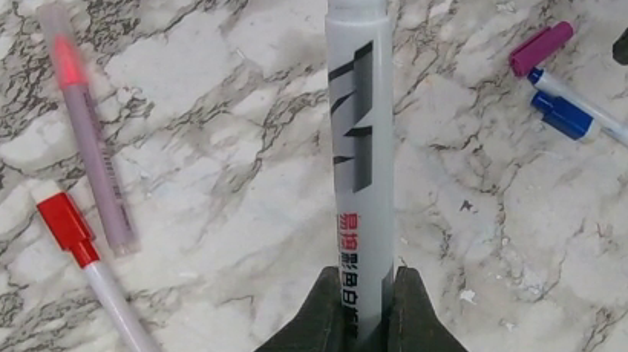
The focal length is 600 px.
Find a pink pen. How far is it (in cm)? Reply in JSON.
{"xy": [72, 80], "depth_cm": 26.8}
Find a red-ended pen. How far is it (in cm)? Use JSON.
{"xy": [66, 222], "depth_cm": 26.0}
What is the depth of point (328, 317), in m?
0.107
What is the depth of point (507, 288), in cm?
31.5
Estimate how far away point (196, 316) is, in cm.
27.8
